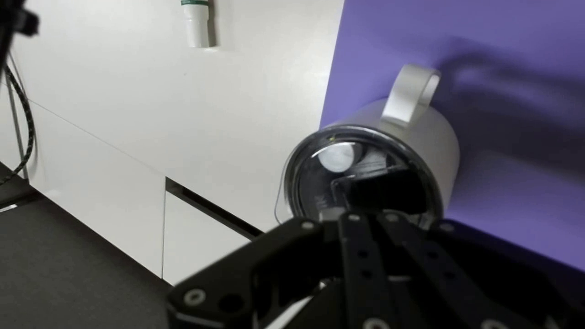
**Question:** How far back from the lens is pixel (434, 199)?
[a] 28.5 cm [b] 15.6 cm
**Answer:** b

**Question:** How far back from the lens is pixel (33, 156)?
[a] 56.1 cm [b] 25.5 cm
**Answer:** a

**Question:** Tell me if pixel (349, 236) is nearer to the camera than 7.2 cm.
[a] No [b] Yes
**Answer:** a

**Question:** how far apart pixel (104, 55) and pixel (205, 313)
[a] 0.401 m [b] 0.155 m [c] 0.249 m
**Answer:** a

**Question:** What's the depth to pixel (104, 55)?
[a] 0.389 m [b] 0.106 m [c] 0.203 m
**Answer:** a

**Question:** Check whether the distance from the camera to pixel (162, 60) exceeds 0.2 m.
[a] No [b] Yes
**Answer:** b

